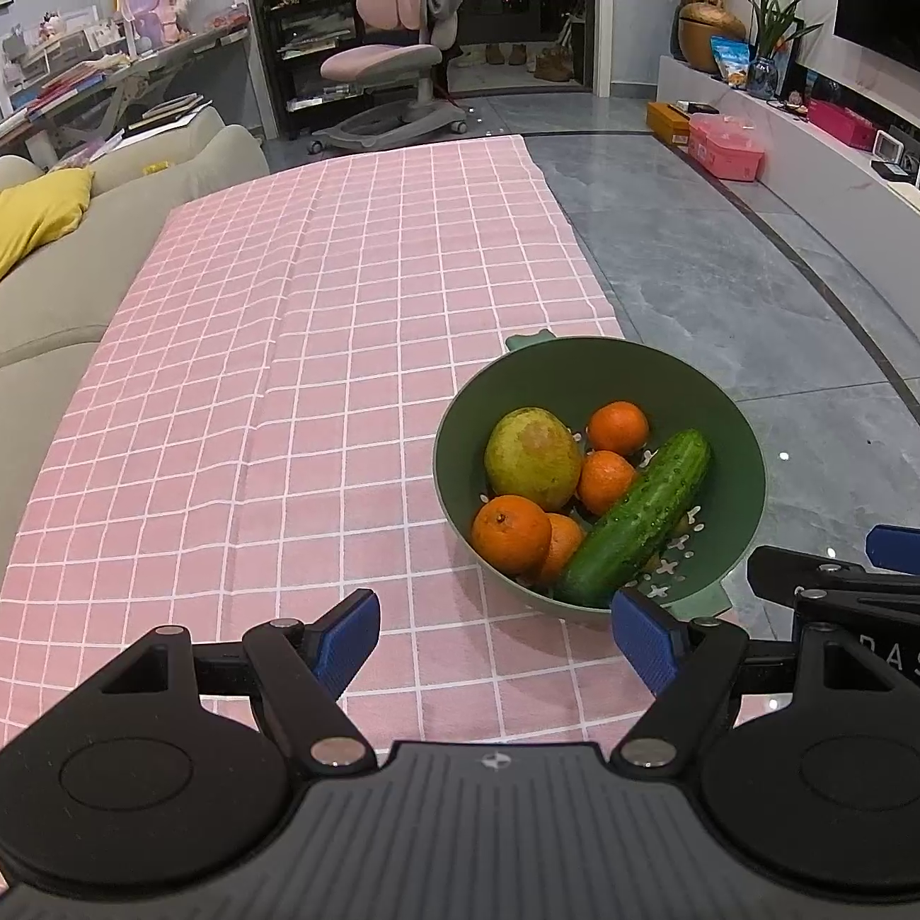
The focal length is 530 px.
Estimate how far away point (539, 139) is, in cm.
184.0
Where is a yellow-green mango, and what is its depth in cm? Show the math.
Position in the image: (530, 457)
Opposite edges: (487, 441), (581, 472)
Apparent span = sqrt((581 - 487)^2 + (472 - 441)^2) = 99 px
True span: about 6.2 cm
Distance = focal length * true span / apparent span = 530 * 6.2 / 99 = 33.2 cm
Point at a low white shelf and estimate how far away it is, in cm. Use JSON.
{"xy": [881, 190], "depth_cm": 105.7}
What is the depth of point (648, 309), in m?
1.147
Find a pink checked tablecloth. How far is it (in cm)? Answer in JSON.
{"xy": [281, 397], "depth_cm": 44.9}
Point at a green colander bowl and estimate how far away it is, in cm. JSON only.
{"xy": [732, 424], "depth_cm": 32.4}
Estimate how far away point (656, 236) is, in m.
1.349
